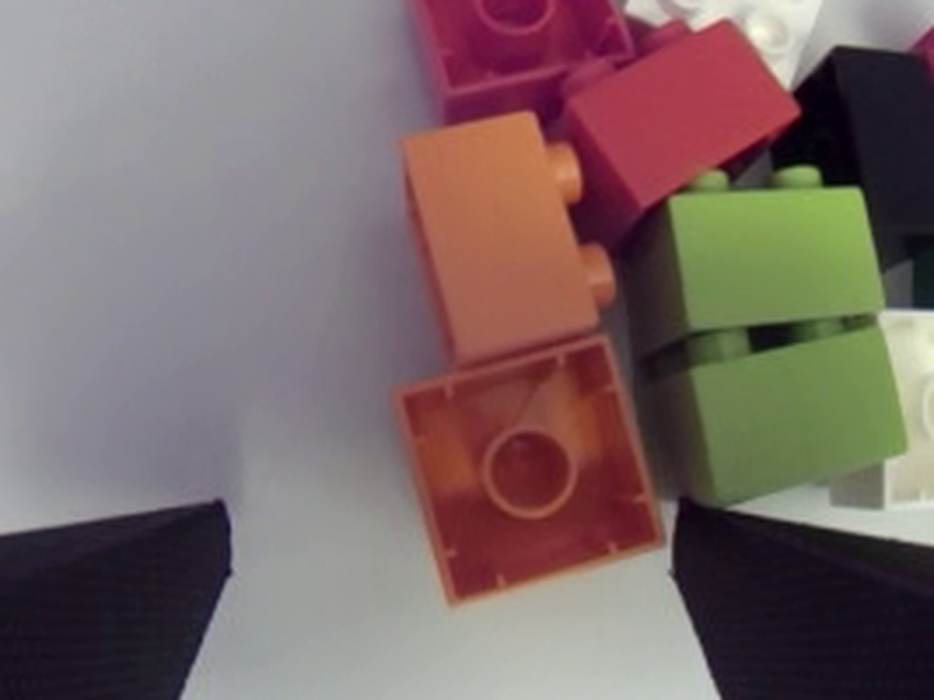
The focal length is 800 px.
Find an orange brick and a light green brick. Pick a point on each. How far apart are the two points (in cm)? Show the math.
Orange brick: at (529, 470), depth ≈ 11.1 cm
Light green brick: at (785, 414), depth ≈ 10.1 cm
Gap in the image plane ≈ 3.5 cm
Depth gap = 11.1 - 10.1 = 1.0 cm
Straight-line distance = √(gap in the image plane² + depth gap²) = √(3.5² + 1.0²) = 3.6 cm
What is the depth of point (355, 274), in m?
0.134
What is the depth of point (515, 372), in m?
0.111
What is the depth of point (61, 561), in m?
0.064
